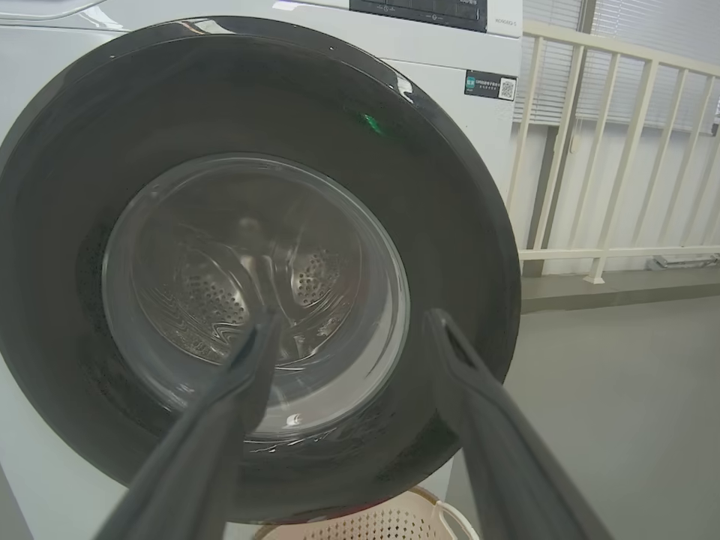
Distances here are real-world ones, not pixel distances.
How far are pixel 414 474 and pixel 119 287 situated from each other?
13.09 inches

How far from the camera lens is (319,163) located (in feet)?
0.93

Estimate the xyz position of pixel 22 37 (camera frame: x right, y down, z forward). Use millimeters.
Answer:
(-257, -178, 256)

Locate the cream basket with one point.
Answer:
(389, 526)

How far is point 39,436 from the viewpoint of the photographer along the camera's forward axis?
1.170 ft

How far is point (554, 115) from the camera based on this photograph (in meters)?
1.39

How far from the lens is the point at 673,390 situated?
39.39 inches

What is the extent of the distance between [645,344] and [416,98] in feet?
4.56

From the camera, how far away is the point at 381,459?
36.4 centimetres

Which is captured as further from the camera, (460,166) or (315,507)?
(315,507)

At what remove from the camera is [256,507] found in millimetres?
370

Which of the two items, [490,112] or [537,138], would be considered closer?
[490,112]

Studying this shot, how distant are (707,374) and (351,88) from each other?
1395 millimetres

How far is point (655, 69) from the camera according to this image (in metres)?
1.36

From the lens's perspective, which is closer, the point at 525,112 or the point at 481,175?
the point at 481,175

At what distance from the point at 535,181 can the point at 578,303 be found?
0.53 m

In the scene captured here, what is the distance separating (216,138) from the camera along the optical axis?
0.896 feet

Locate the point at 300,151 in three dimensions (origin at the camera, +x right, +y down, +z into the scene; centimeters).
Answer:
(-4.6, -9.1, 28.2)
